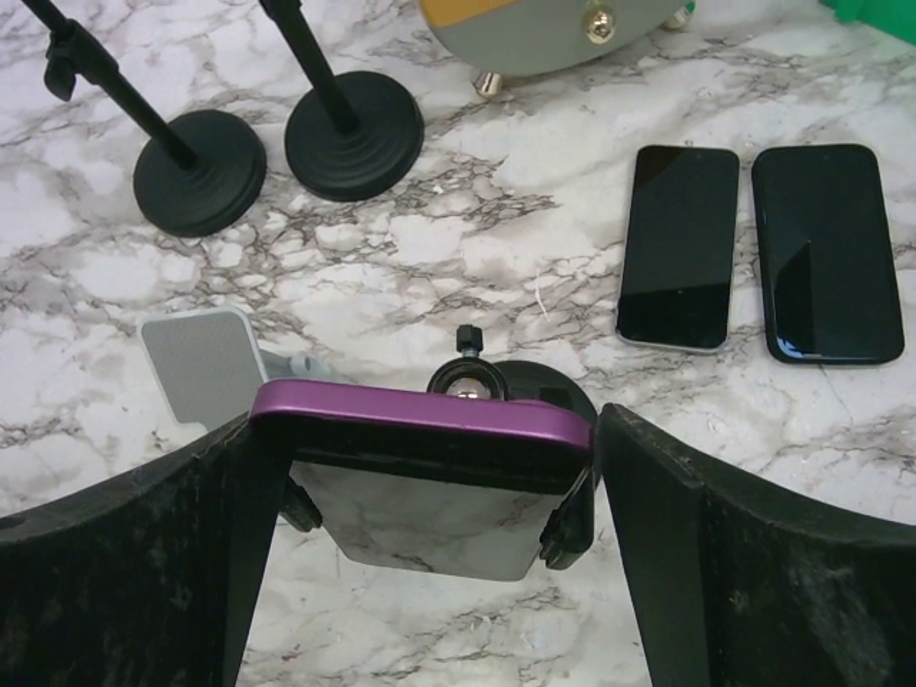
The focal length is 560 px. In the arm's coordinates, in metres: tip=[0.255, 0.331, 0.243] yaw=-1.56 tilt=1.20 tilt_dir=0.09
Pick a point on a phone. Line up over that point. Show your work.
Phone: at (422, 424)
Where the gripper would land: (440, 421)
Error right in the picture ≈ 0.008 m, after correcting for the viewing angle (in raw pixels, the point is left of the landing spot)
Error up in the picture ≈ -0.009 m
Picture right, in the arm's axes = (cos(yaw), sin(yaw)) = (cos(-1.56), sin(-1.56)) = (0.011, -1.000)
Picture up, in the arm's axes = (-sin(yaw), cos(yaw)) = (1.000, 0.011)
Move = error right × picture right + error up × picture up = 0.008 × (0.011, -1.000) + (-0.009) × (1.000, 0.011) = (-0.009, -0.008) m
Target = tip + move = (0.255, 0.331) + (-0.009, -0.008) = (0.246, 0.323) m
Distance to move = √((-0.009)² + (-0.008)²) = 0.012 m
Lined up before moving (within 0.02 m)? 0.012 < 0.02, so yes
